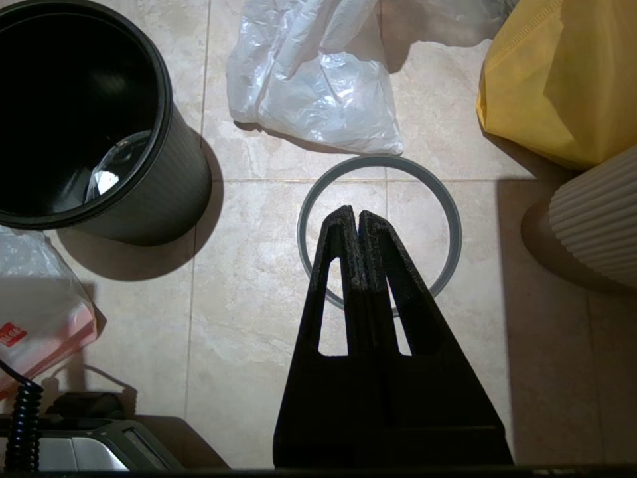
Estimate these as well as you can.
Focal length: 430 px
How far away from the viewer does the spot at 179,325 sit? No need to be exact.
65 cm
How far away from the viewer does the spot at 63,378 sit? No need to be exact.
65 cm
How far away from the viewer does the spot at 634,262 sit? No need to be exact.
48 cm
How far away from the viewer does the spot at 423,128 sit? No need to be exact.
70 cm
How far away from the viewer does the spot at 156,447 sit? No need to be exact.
44 cm
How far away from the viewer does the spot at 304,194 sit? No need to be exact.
68 cm
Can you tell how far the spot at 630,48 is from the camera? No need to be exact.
41 cm
